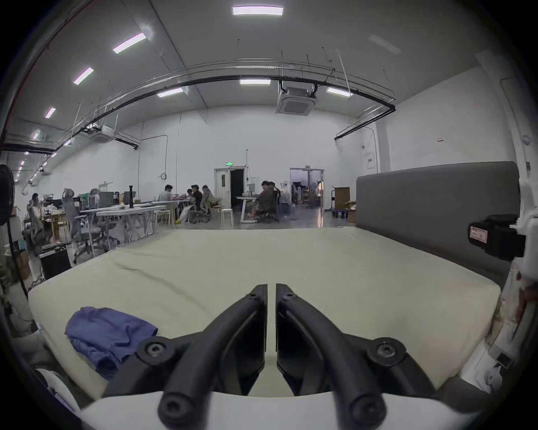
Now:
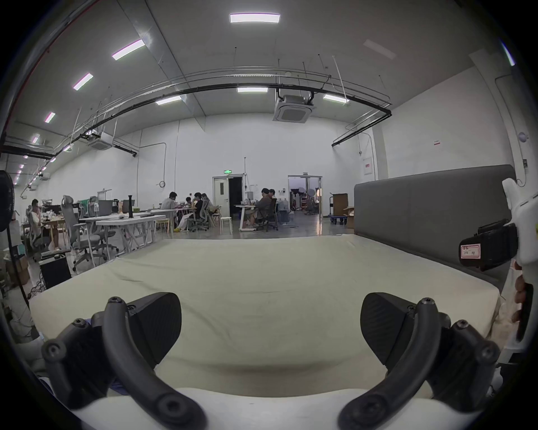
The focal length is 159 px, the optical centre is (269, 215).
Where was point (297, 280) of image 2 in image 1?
[297, 270]
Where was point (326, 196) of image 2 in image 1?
[327, 190]
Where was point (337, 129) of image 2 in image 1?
[340, 122]
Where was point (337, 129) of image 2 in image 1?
[340, 123]
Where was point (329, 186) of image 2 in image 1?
[331, 179]
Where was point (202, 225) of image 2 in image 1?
[203, 217]
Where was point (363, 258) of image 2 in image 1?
[364, 250]
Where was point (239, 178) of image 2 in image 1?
[241, 170]
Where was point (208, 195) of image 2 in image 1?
[210, 187]
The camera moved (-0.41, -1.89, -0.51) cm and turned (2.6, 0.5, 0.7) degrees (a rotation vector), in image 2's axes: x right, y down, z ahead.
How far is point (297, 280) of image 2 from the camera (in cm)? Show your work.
In image 1: (297, 270)
Lens distortion: small
Without the rotation = (297, 270) rotated by (-2.6, -0.5, -0.7) degrees = (297, 278)
Shift in y = 278 - 280 = -2 px, too small to triangulate
Depth by eye ≈ 63.7 cm
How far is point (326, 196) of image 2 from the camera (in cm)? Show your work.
In image 1: (327, 190)
Lens distortion: small
Without the rotation = (327, 190) rotated by (-2.6, -0.5, -0.7) degrees = (325, 197)
Shift in x = 325 - 326 = -1 px, too small to triangulate
Depth by eye ≈ 752.6 cm
